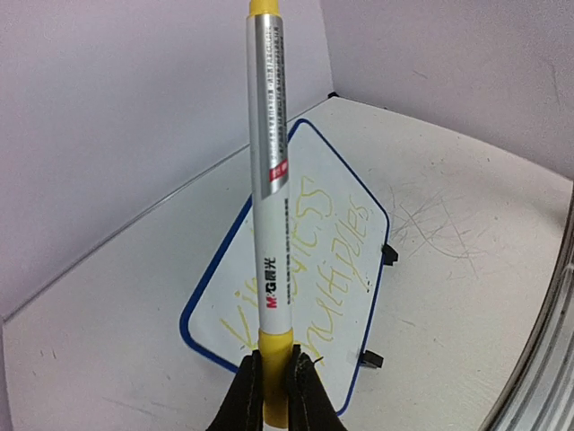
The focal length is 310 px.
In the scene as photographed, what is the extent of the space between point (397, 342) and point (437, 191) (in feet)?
0.968

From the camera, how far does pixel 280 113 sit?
0.077 m

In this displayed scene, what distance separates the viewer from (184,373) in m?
0.358

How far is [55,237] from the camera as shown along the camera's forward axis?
1.810ft

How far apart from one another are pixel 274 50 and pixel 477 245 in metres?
0.461

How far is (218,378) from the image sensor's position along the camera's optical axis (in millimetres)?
348

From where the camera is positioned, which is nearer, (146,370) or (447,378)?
(447,378)

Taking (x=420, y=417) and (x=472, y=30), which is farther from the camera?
(x=472, y=30)

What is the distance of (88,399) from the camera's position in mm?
338

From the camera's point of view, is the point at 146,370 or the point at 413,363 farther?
the point at 146,370

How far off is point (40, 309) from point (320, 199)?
61.7 centimetres

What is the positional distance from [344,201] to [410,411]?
0.267 m

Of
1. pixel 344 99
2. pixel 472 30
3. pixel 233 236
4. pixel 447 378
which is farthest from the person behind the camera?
pixel 344 99

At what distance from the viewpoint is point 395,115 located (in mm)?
726

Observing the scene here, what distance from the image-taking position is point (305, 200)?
12.72 inches

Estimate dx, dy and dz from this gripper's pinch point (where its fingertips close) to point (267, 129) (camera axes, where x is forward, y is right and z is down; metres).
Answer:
(-0.017, -0.003, -0.072)

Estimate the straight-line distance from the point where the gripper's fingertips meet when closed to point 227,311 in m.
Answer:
0.142

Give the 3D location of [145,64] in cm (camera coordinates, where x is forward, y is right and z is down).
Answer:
(53.6, -27.3, -29.7)

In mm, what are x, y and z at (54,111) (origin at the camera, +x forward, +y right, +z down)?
(457, -433, -188)

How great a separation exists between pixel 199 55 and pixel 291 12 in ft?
0.948

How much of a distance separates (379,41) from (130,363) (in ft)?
2.865

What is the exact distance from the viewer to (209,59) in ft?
2.037

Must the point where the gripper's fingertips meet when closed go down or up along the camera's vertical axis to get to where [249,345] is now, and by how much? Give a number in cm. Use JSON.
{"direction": "down", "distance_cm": 5.7}

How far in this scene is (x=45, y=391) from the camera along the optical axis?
1.142ft

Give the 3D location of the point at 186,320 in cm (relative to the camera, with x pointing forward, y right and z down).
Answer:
(20.3, -6.7, 7.9)

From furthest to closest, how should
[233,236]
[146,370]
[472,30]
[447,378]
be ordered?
[472,30], [146,370], [447,378], [233,236]

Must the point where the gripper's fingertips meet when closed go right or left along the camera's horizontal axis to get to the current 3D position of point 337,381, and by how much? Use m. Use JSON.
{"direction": "right", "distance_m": 0.060}
